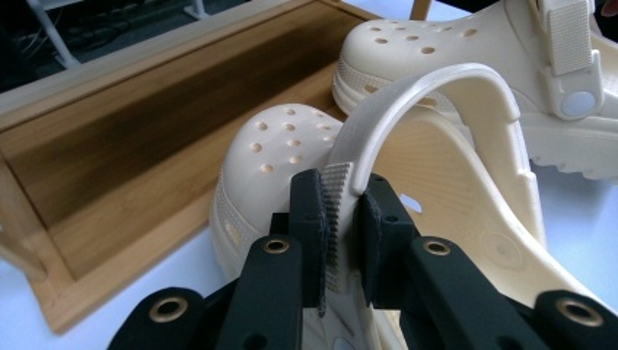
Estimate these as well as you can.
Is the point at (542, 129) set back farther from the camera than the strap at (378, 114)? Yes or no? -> Yes.
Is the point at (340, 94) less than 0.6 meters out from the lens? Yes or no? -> Yes.
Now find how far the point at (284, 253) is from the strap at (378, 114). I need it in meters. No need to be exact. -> 0.05
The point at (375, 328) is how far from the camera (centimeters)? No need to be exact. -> 8
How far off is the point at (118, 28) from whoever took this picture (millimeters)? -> 1940
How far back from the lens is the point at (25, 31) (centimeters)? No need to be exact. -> 159
